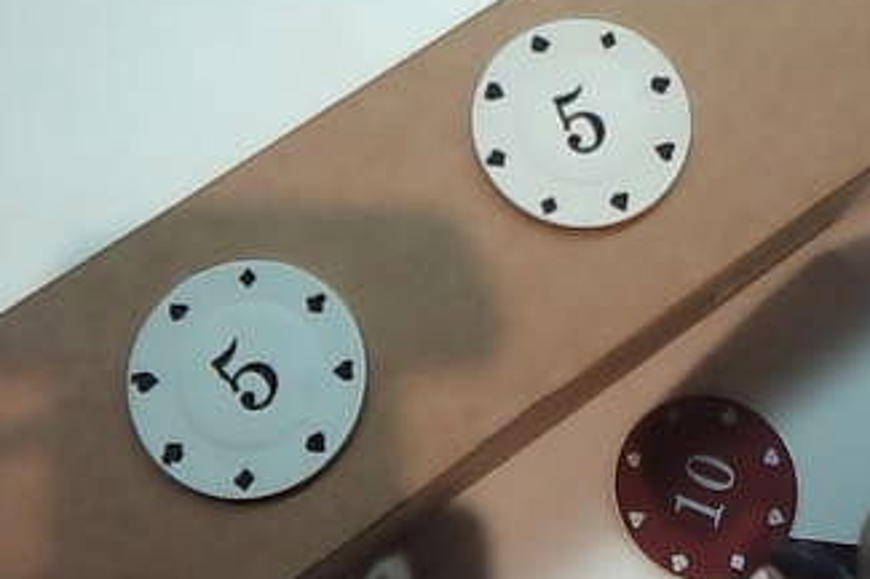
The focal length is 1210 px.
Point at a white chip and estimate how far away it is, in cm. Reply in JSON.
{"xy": [252, 357], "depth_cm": 19.9}
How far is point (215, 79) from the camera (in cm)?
28.5
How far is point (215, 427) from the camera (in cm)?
19.6
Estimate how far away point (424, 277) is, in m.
0.206
